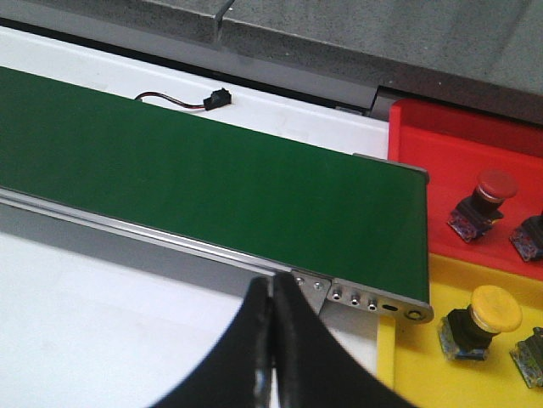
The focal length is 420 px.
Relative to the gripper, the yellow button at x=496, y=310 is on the right.
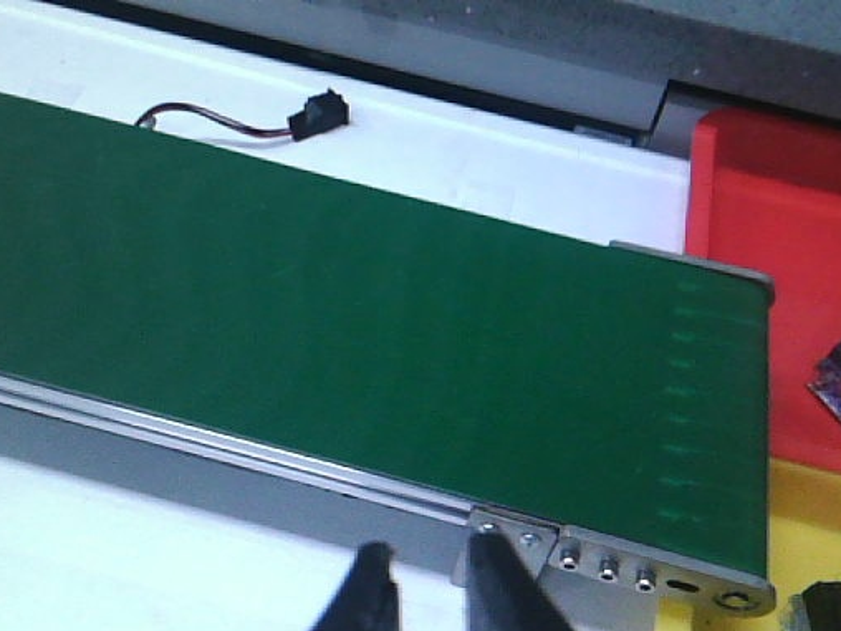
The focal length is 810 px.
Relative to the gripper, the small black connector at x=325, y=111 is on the left.
